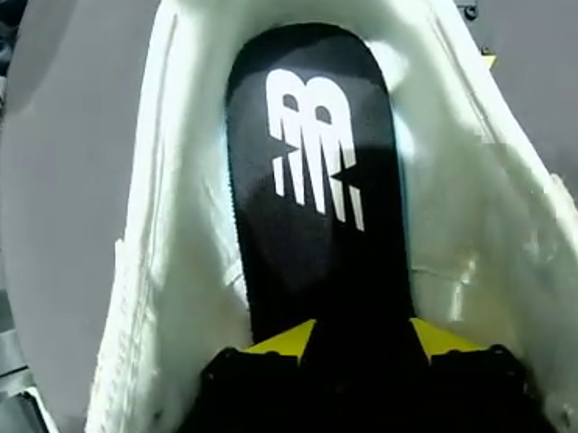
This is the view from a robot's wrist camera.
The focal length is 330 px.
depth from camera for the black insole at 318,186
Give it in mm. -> 106 mm.
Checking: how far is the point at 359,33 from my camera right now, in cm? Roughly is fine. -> 10 cm.
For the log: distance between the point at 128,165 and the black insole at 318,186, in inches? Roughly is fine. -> 5 in.
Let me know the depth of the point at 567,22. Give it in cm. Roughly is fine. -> 11 cm.
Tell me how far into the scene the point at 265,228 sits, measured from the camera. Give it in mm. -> 109 mm.
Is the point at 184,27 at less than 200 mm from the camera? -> Yes.
